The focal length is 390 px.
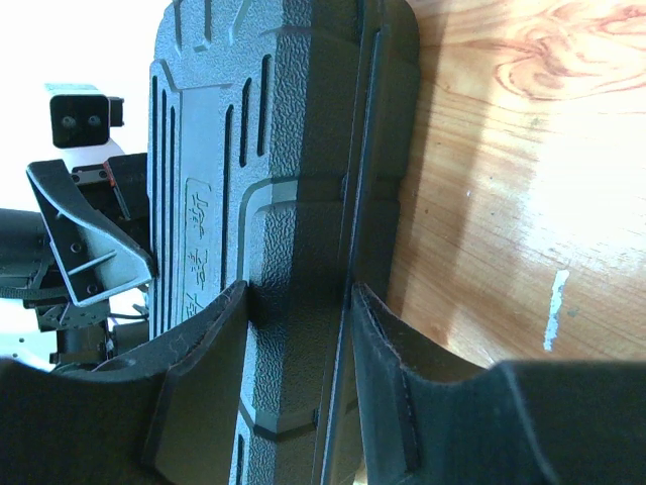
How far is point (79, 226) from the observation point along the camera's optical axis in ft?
0.841

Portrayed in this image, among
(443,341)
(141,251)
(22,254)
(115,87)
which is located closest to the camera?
(443,341)

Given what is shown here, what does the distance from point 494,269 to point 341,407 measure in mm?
78

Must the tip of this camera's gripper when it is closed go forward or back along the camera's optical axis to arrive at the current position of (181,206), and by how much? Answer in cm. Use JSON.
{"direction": "forward", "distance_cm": 4.4}

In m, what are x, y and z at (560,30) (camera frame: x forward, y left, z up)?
(0.112, -0.070, 0.060)

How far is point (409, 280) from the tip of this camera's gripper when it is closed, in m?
0.048

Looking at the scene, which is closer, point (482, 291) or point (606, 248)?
point (606, 248)

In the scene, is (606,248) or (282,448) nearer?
(606,248)

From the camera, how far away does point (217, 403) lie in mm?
101

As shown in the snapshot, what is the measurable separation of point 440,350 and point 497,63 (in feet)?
0.326

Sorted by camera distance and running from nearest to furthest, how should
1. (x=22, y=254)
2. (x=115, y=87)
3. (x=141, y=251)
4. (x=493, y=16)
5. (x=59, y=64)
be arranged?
1. (x=493, y=16)
2. (x=141, y=251)
3. (x=22, y=254)
4. (x=59, y=64)
5. (x=115, y=87)

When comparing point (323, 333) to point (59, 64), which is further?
point (59, 64)

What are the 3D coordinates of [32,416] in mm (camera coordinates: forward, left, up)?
(41, 31, -19)

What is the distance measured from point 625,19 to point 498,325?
0.094 m

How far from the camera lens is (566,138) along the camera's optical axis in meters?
0.113

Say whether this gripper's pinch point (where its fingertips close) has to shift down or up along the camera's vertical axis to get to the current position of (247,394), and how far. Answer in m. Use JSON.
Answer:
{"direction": "down", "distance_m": 0.040}

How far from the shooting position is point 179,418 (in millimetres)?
74

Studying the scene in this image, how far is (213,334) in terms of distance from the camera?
97 millimetres

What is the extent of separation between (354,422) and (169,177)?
0.485 ft

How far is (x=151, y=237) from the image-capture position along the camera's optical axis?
236mm

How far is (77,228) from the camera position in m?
0.257

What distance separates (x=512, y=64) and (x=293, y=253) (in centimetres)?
9.3

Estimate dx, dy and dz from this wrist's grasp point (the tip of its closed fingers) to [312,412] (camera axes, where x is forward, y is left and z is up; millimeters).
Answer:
(1, -3, -47)

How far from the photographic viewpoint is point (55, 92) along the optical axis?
27.7 cm

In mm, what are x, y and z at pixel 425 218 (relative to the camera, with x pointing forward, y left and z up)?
(159, -42, 8)

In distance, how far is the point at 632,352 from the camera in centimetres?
10.2

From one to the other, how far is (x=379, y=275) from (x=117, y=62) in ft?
2.335
